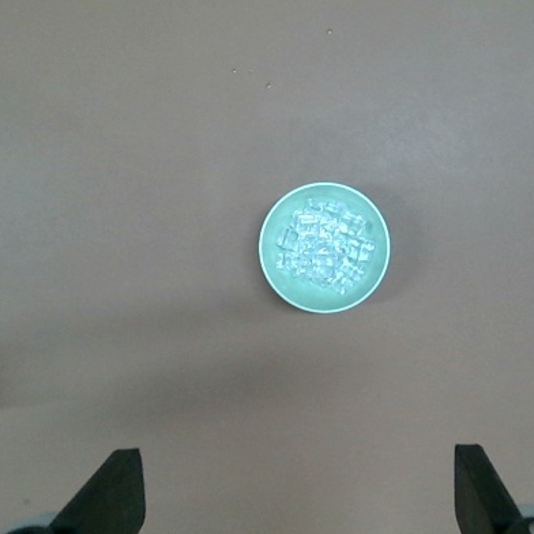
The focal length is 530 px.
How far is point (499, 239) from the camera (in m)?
0.600
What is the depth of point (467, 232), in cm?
59.8
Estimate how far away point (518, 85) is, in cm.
58.2
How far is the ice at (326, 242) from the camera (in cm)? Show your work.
True span ≈ 9.6 cm
Edge pixels: (289, 225), (369, 262)
Span in pixels = √((369 - 289)² + (262 - 225)²) = 88 px
Depth = focal length · true span / span in pixels = 530 · 9.6 / 88 = 57.8 cm
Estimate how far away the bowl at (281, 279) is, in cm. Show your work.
True span ≈ 13.8 cm
Edge pixels: (259, 248), (390, 248)
Span in pixels = 390 - 259 = 131 px
Depth = focal length · true span / span in pixels = 530 · 13.8 / 131 = 55.8 cm
